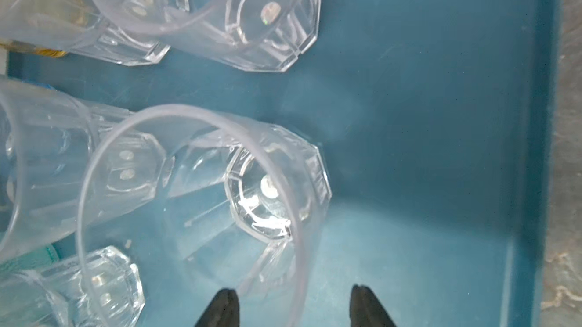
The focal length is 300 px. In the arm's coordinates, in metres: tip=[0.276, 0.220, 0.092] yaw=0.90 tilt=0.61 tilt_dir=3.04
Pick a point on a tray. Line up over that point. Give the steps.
Tray: at (418, 92)
Spot straight below the gripper: (338, 232)
Error right in the picture ≈ 0.043 m
Error up in the picture ≈ 0.073 m
Picture right, in the arm's axes = (cos(yaw), sin(yaw)) = (cos(0.90), sin(0.90)) = (0.622, 0.783)
Picture up, in the arm's axes = (-sin(yaw), cos(yaw)) = (-0.783, 0.622)
Move = error right · picture right + error up · picture up = 0.043 · (0.622, 0.783) + 0.073 · (-0.783, 0.622) = (-0.030, 0.079) m
Target = tip + move = (0.276, 0.220) + (-0.030, 0.079) = (0.246, 0.299) m
Length of the move = √((-0.030)² + 0.079²) = 0.085 m
Lined up before moving (within 0.02 m)? 0.085 ≥ 0.02, so no
